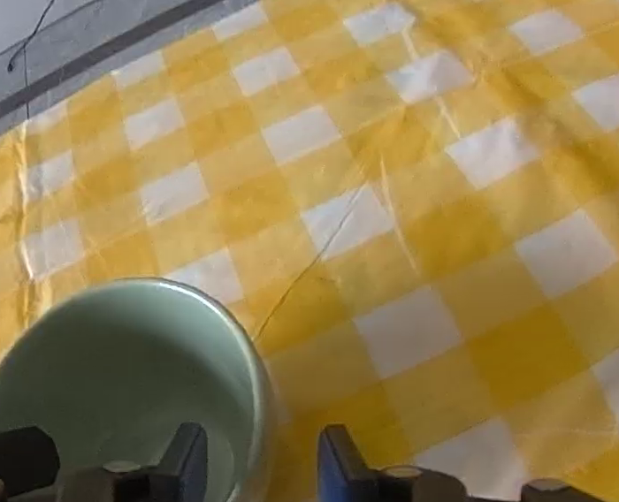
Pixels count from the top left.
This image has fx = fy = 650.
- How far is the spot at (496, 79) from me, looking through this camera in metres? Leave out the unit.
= 0.287
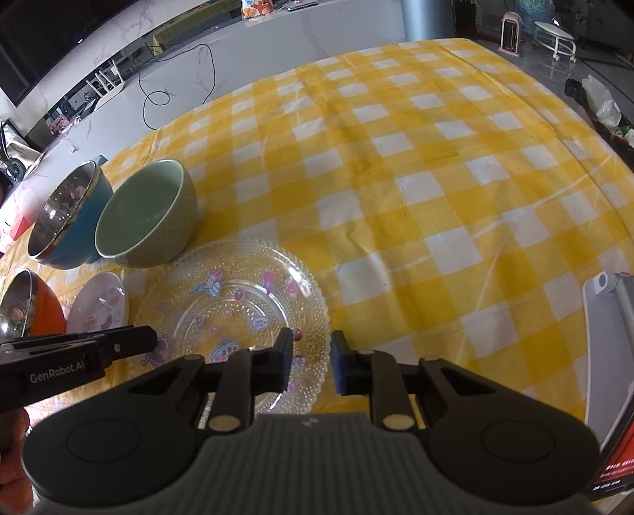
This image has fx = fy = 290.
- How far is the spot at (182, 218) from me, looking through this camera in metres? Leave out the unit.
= 0.201
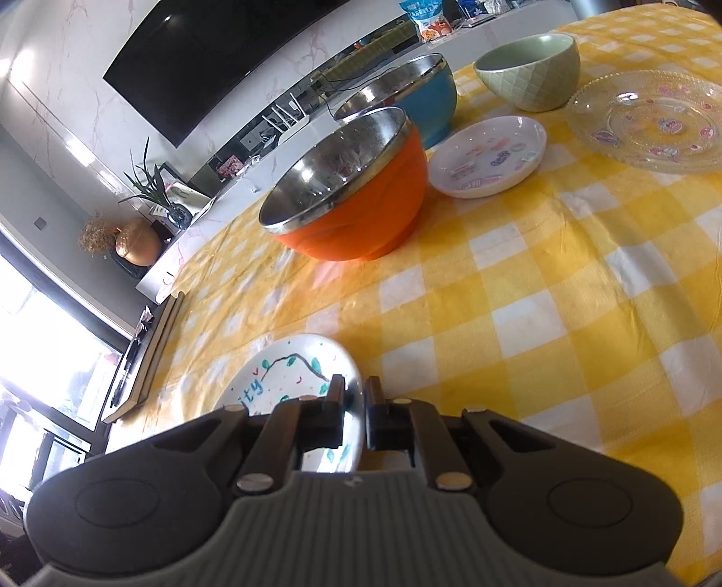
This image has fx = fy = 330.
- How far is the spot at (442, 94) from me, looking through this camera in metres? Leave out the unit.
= 0.252
